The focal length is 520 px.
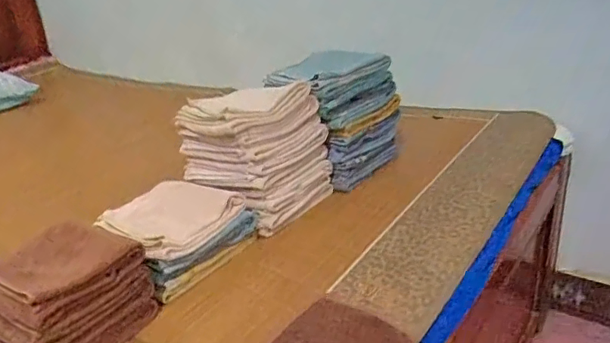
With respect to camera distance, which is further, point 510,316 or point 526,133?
point 510,316

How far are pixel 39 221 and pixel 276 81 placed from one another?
41.24 inches

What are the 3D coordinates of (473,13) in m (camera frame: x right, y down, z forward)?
(0.218, -0.206, 0.671)

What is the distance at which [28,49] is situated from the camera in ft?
6.24

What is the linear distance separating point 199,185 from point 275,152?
14.0cm

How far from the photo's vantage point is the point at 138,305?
0.61m

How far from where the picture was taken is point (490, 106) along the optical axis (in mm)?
1064

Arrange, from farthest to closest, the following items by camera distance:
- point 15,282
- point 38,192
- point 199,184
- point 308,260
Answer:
point 38,192 > point 199,184 > point 308,260 > point 15,282

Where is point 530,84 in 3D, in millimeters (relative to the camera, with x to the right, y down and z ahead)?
(423, -162, 969)

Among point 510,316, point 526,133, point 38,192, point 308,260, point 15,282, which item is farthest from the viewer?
point 38,192

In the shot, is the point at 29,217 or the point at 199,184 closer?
the point at 199,184

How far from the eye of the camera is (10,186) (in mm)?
1515

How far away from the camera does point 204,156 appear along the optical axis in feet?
2.63

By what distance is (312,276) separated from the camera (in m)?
0.70

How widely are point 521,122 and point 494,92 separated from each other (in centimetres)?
9.1

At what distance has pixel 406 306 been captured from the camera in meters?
0.63

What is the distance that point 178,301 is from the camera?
63.6cm

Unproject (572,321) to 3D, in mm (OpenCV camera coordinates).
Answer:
(584, 328, 1129)

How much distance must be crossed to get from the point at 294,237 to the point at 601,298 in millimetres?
768

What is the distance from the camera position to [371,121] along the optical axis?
0.88 metres

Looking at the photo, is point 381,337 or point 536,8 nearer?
point 381,337

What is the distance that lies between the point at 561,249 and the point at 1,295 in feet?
3.56

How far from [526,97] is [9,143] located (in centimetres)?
135.5
